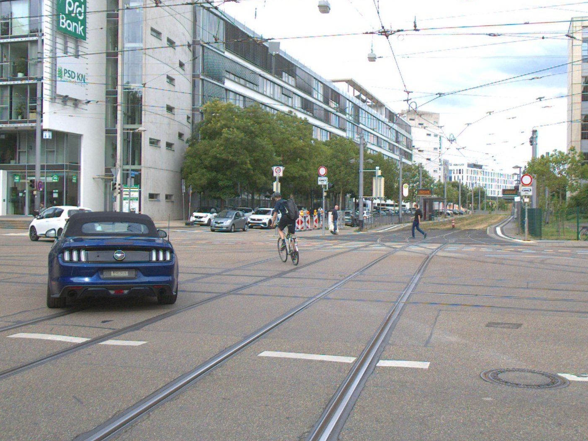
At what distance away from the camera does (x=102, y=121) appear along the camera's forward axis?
57.8m

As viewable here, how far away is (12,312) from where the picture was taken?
32.1 feet

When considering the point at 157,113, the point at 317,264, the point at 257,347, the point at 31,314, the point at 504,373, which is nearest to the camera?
the point at 504,373

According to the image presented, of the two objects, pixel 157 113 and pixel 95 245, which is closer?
pixel 95 245

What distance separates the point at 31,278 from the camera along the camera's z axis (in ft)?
48.4

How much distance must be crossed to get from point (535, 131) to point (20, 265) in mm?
35809

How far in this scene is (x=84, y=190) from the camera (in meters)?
55.6

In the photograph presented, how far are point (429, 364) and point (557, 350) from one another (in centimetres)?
175

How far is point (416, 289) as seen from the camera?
13.1 meters

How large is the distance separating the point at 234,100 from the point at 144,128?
26.3 meters

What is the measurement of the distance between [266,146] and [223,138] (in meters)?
4.33

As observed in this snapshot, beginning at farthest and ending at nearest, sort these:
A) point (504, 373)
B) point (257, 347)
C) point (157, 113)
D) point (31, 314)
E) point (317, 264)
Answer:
point (157, 113) > point (317, 264) > point (31, 314) > point (257, 347) > point (504, 373)

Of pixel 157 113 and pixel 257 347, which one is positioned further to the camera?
pixel 157 113

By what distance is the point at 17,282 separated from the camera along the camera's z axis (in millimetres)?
13896

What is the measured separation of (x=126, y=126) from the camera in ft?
181

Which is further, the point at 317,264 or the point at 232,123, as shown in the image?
the point at 232,123

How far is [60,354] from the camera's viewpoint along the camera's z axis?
709 cm

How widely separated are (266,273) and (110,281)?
715 centimetres

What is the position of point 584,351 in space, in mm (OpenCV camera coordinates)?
(3175, 1370, 7347)

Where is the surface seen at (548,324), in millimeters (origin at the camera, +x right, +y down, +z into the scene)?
(3499, 1357, 9215)

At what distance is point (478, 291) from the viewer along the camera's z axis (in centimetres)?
1272

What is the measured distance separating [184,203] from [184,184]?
8101mm

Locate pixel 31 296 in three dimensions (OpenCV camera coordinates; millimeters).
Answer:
(-4446, 1215, 11596)
